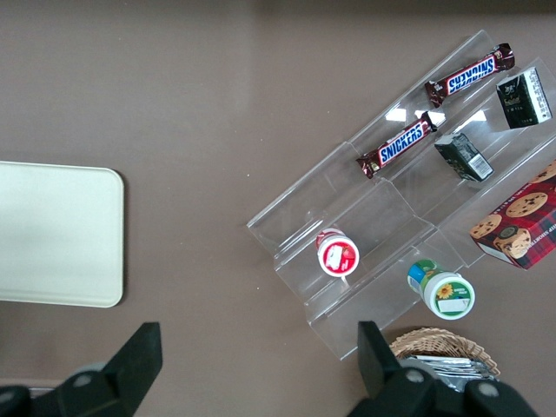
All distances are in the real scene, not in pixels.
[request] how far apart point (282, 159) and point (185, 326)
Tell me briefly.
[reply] The 3D distance between point (282, 159) and point (185, 326) comes to 0.358 m.
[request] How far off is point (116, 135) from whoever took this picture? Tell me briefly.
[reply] Point (116, 135) is at a depth of 0.607 m.
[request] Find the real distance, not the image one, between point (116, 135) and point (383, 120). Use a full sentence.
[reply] In the real scene, point (116, 135) and point (383, 120) are separated by 0.462 m, point to point.
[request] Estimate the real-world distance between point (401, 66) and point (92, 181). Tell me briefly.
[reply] Straight-line distance, point (401, 66) to point (92, 181): 0.569 m.
